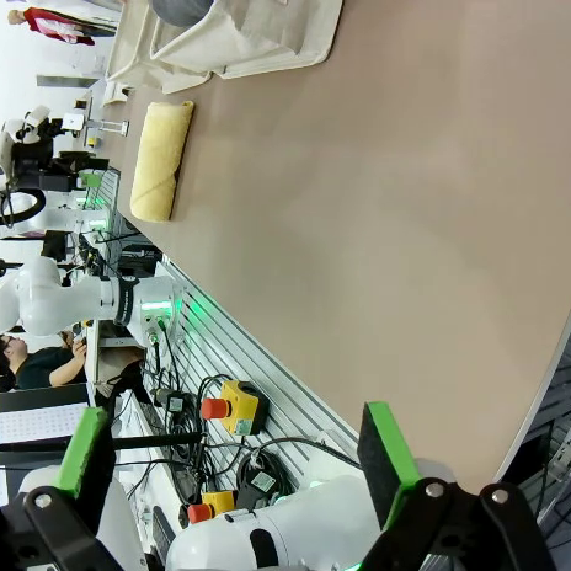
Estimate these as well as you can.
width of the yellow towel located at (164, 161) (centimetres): 7.7
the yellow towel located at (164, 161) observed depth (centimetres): 73.4
